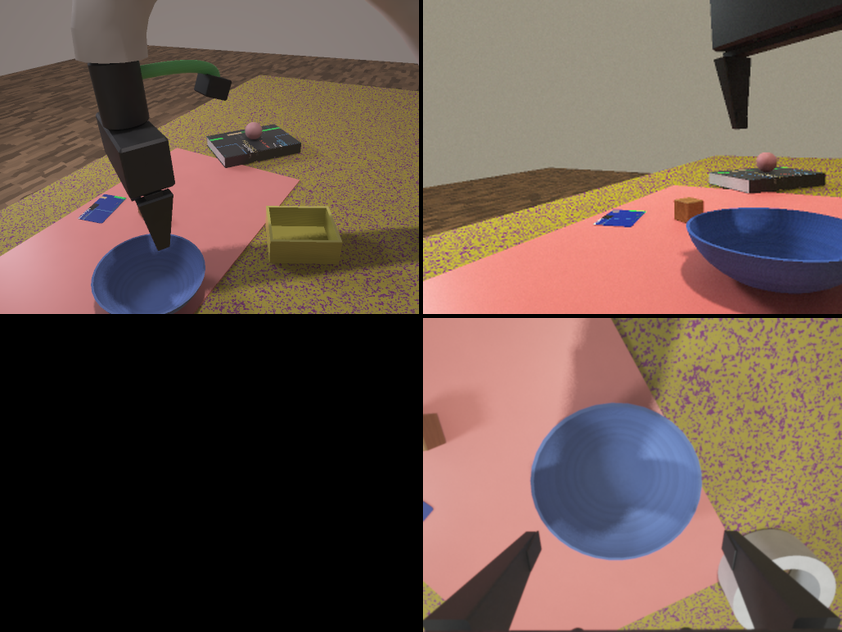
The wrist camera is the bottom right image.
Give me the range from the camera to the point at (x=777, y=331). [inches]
about 9.5 inches
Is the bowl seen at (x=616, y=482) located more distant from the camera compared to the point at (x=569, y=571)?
no
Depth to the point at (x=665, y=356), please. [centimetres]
about 24.6 centimetres
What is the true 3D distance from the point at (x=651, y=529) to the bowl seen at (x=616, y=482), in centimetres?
about 6.1 centimetres
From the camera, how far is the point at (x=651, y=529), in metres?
about 0.280 metres
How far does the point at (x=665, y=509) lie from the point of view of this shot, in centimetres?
about 27.8 centimetres
